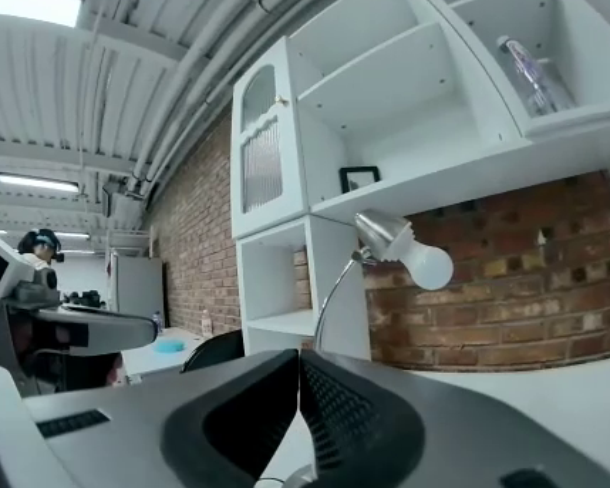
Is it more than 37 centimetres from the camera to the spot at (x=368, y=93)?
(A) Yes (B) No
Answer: A
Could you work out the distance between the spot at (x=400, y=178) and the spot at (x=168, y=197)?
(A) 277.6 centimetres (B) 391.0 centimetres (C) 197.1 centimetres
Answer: A
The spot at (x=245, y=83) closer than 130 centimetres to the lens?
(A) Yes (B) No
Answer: A
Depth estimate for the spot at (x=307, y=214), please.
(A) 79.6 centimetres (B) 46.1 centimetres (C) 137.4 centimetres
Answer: B
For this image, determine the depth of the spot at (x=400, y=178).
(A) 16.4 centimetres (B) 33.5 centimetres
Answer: B
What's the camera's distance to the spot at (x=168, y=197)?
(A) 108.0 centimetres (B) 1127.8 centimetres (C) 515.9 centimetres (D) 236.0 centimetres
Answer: D
